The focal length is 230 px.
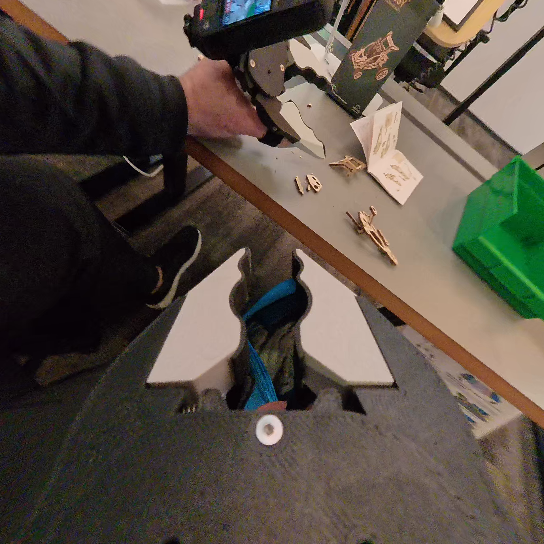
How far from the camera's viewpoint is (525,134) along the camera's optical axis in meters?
3.48

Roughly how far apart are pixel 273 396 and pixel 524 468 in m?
1.58

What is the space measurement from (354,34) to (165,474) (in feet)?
10.24

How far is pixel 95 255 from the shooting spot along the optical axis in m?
0.38

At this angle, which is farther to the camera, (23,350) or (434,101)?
(434,101)

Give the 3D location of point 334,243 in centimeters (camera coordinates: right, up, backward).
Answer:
(8.7, 3.9, -31.6)

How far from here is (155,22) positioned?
36.8cm

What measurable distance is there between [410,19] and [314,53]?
0.800 feet

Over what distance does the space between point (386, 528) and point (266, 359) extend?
31.22 inches

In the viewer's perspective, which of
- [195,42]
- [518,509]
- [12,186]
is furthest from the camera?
[518,509]

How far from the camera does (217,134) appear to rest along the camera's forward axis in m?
0.28

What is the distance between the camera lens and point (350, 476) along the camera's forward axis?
43mm

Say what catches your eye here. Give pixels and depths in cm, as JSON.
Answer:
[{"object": "green bin", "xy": [506, 235], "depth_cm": 54.3}, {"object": "wooden assembly", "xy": [372, 232], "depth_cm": 34.3}]

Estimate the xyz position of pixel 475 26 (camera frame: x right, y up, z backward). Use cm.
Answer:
(35.9, 43.3, -40.2)

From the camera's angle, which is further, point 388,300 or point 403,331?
point 403,331

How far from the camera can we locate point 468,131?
3.28m

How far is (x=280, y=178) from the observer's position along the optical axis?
0.33 meters

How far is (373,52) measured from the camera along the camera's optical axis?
426 millimetres
